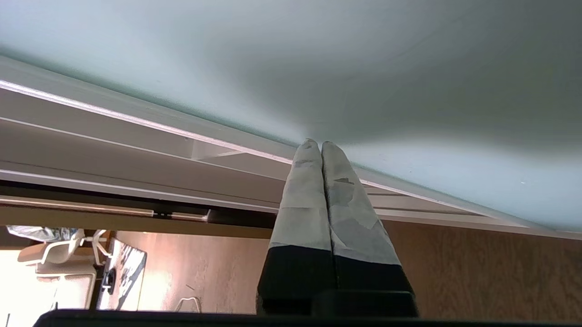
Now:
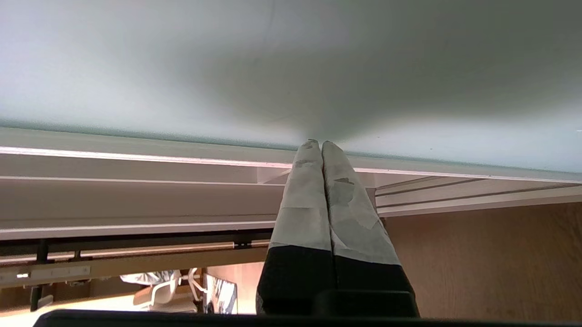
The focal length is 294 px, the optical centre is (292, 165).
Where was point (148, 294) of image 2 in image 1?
[39, 251]
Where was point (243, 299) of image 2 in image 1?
[150, 269]
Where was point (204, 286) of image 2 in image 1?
[110, 251]
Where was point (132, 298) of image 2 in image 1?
[17, 253]
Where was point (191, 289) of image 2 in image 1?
[93, 252]
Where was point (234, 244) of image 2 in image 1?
[154, 213]
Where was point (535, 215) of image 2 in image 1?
[415, 230]
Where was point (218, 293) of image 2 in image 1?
[125, 260]
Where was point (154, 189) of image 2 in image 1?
[79, 143]
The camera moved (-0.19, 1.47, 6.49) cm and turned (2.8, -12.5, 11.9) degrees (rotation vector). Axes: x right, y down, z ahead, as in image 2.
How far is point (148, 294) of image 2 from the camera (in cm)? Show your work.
Match in image 1: (39, 251)
Lens distortion: small
Corrected for the turn = (39, 251) rotated by (-2.8, 12.5, -11.9) degrees = (151, 292)
Parallax in x = 151 − 148 = 3 px, too small to triangulate
Estimated depth ≈ 337.7 cm
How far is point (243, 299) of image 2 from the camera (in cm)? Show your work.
Match in image 1: (150, 269)
Lens distortion: small
Corrected for the turn = (150, 269) rotated by (-2.8, 12.5, -11.9) degrees = (244, 297)
Parallax in y = 297 − 299 = -2 px, too small to triangulate
Estimated depth ≈ 238.2 cm
